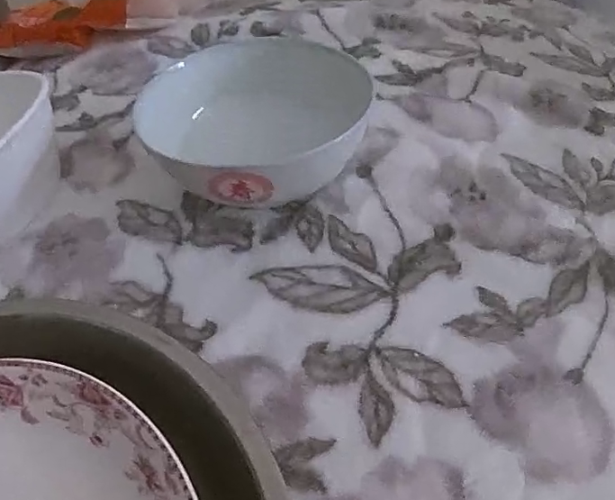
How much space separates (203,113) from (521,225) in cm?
17.3

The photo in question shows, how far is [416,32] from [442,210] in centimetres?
19.5

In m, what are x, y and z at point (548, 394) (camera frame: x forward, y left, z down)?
(0.205, -0.100, 0.052)

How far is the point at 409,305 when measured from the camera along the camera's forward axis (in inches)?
9.29

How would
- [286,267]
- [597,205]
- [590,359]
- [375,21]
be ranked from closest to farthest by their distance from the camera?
[590,359] < [286,267] < [597,205] < [375,21]

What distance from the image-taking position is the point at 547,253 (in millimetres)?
252

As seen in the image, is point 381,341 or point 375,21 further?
point 375,21

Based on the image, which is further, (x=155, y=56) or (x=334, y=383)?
(x=155, y=56)

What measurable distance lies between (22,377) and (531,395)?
20.2 cm

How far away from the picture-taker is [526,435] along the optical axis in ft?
0.636

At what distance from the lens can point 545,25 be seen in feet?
1.379

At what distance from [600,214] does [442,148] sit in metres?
0.094

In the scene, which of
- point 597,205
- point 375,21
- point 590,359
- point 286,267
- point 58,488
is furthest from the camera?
point 375,21

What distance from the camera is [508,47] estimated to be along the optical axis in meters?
0.389

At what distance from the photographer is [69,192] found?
302 mm

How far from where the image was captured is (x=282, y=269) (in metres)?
0.252

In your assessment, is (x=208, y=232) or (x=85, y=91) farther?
(x=85, y=91)

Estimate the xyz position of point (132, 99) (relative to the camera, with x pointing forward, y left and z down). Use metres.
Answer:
(0.363, 0.115, -0.108)

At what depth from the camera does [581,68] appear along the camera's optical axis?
37.4cm

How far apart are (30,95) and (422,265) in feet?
0.770

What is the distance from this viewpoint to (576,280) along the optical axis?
242 mm

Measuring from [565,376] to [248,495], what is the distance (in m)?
0.141

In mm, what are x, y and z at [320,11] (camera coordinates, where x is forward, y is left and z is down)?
(429, -18, -198)
